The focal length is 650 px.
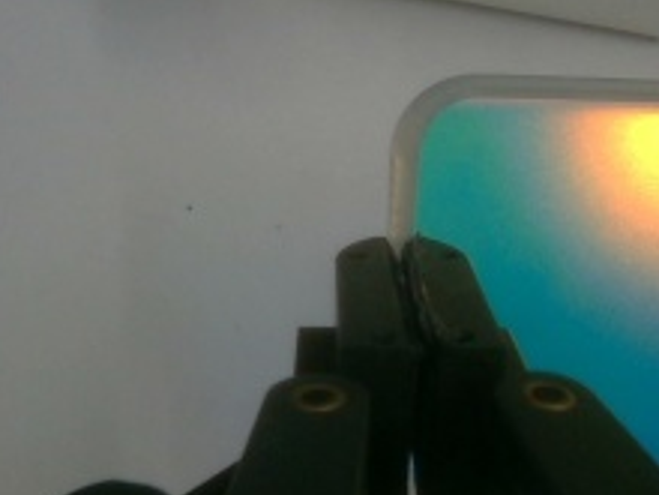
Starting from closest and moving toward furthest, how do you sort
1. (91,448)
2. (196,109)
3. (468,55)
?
1. (91,448)
2. (196,109)
3. (468,55)

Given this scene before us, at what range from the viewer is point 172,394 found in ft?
0.571

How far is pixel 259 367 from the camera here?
0.186 m

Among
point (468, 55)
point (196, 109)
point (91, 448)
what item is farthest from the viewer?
point (468, 55)

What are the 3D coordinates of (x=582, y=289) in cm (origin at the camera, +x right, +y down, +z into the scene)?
(3.9, 0.6, 9.9)

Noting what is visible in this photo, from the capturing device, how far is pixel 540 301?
101 millimetres

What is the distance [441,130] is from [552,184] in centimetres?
1.8

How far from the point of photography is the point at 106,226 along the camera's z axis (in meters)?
0.190

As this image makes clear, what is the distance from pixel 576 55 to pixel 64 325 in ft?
0.859

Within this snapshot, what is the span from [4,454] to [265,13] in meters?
0.180

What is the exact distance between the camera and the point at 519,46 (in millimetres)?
301

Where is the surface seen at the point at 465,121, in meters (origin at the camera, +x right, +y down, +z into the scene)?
(0.020, -0.019, 0.097)

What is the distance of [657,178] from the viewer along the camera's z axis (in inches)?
3.68

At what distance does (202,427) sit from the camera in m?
0.172

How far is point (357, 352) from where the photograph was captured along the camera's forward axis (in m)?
0.072

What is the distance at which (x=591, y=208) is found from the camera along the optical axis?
0.312 ft

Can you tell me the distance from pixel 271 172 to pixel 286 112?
2.8 cm

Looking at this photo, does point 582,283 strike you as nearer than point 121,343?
Yes

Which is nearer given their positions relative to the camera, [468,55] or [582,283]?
[582,283]

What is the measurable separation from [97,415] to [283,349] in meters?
0.053

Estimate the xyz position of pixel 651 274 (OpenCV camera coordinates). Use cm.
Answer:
(4.8, 0.4, 9.7)

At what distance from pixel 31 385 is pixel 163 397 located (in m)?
0.032
